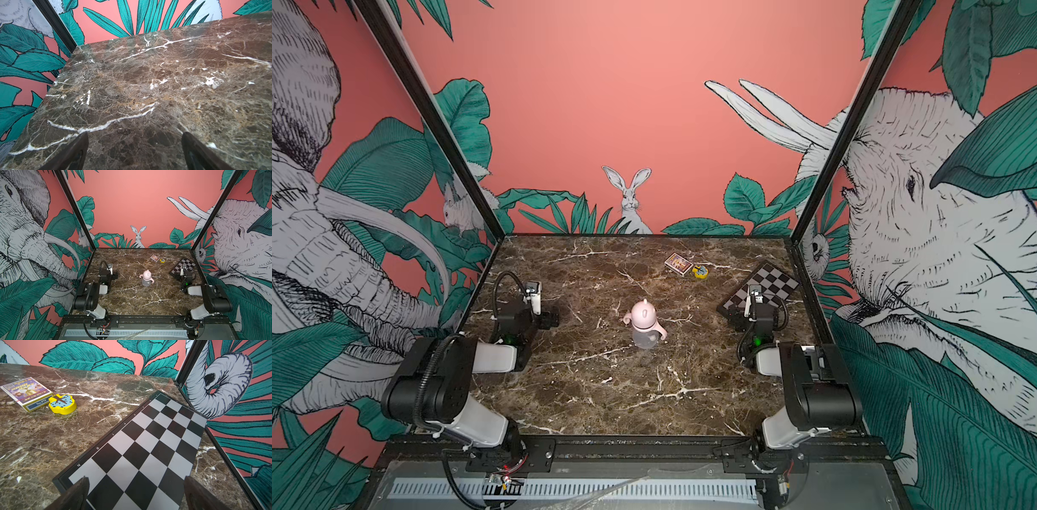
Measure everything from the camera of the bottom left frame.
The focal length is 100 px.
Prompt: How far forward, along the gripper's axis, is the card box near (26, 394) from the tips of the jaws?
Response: 14.6 centimetres

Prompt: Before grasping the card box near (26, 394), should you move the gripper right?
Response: no

